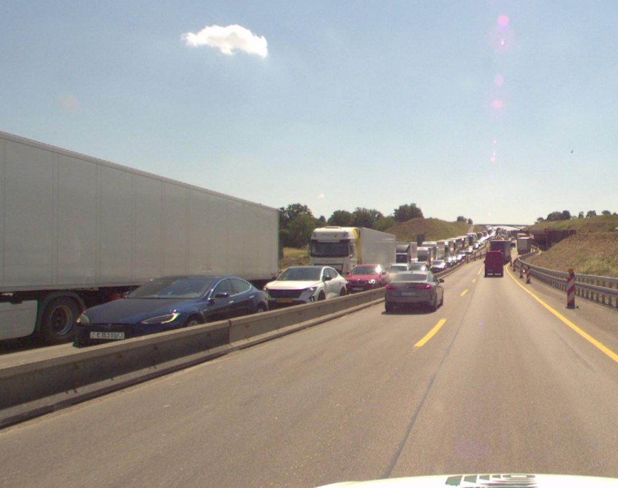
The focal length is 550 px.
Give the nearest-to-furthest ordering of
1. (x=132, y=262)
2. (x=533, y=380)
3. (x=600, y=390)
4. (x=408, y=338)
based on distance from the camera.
(x=600, y=390), (x=533, y=380), (x=408, y=338), (x=132, y=262)

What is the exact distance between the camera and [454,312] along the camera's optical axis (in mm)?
18031

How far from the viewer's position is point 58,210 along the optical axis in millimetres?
13179

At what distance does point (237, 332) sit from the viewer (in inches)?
445

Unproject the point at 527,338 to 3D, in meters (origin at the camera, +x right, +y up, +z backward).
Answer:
(4.66, -2.01, -11.07)

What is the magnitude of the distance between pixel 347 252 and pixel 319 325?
19.5m

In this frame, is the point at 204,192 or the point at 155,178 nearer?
the point at 155,178

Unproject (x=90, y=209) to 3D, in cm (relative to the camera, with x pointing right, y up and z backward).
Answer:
(-437, 69, -1401)

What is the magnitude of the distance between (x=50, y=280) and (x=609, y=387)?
35.7 feet

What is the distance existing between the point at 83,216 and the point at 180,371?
19.1ft

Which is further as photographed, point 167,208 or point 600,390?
point 167,208

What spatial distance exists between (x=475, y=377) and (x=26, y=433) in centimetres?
486

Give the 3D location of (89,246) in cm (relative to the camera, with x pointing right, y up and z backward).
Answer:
(-437, -9, -1398)

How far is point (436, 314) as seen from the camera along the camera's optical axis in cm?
1734

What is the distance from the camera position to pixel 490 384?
6746mm

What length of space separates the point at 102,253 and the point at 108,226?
0.64 meters

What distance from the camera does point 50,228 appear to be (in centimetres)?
1298

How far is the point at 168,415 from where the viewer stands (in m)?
6.46

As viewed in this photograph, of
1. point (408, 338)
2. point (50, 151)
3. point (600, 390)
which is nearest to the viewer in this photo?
point (600, 390)

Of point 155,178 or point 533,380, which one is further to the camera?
point 155,178

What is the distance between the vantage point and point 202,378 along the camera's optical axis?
8442 mm

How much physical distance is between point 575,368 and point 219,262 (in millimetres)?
13631

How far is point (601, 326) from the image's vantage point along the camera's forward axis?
41.8ft
